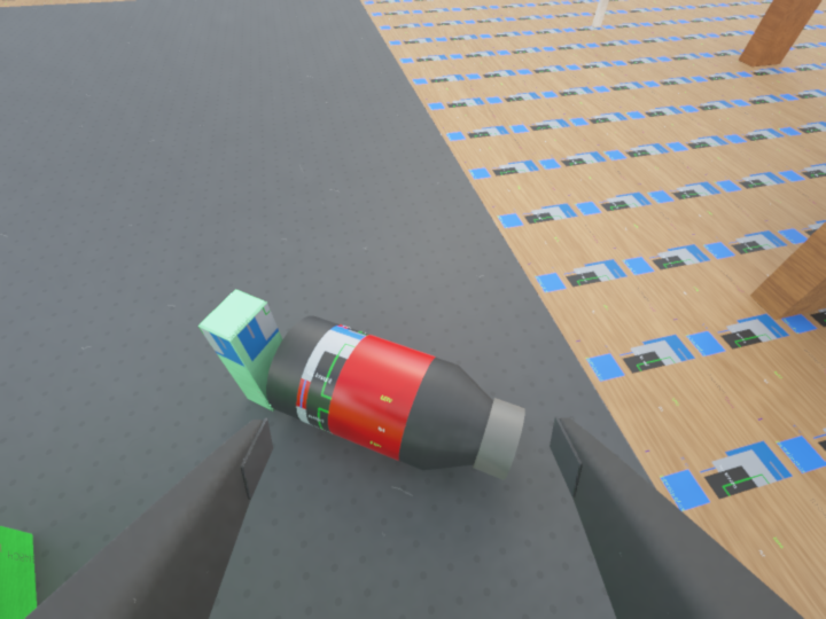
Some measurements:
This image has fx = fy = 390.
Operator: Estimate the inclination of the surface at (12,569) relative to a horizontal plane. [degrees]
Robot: 90 degrees.
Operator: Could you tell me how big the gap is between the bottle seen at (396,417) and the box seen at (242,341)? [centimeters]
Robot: 0.7 cm.
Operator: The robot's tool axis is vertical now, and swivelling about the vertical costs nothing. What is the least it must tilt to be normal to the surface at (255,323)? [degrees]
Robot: 89 degrees.
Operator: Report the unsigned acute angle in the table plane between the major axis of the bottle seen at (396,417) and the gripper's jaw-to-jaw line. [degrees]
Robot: 22 degrees.
